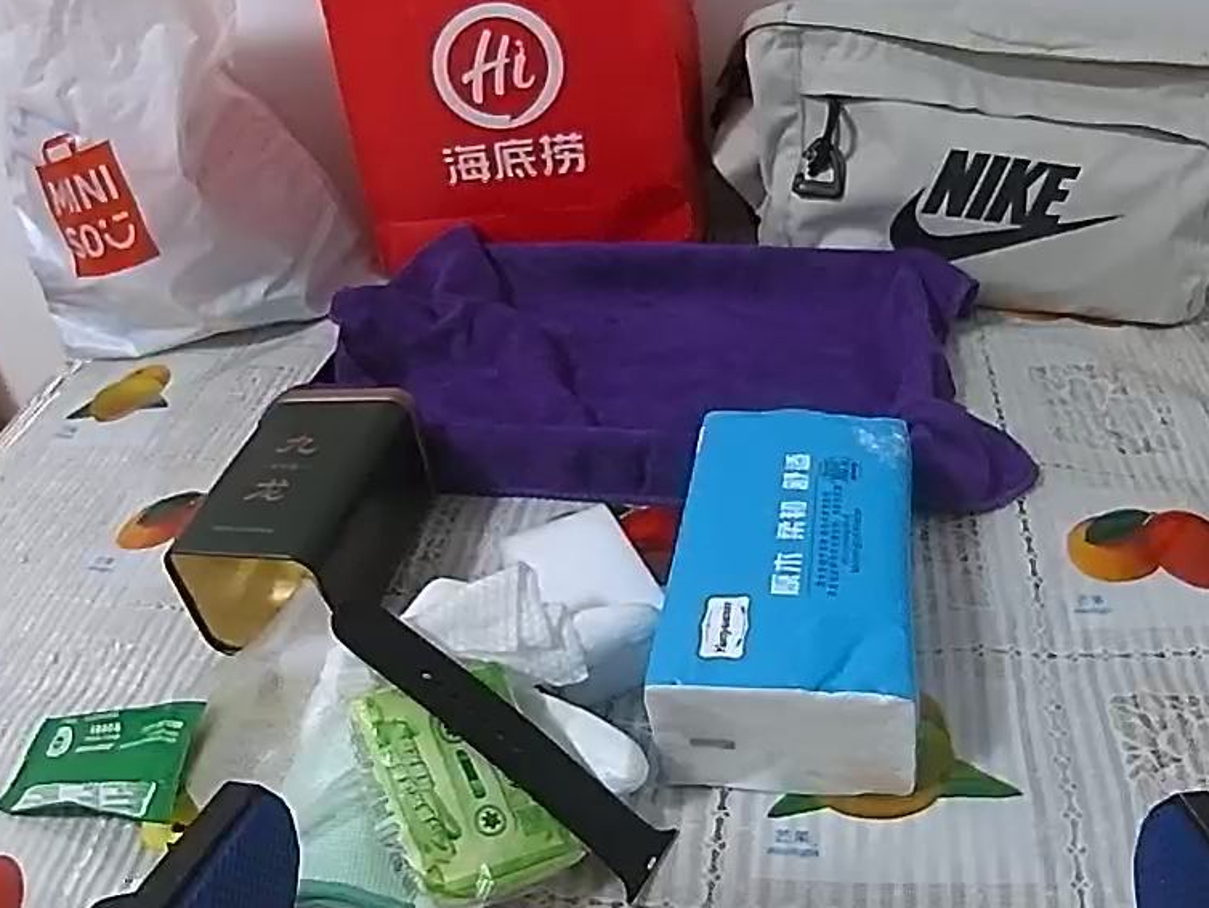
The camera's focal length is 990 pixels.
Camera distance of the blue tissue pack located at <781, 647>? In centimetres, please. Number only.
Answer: 31.8
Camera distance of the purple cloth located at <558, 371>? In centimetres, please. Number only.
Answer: 54.5
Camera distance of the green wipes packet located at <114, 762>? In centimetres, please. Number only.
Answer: 32.8
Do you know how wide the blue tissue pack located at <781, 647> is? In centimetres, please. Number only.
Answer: 8.4
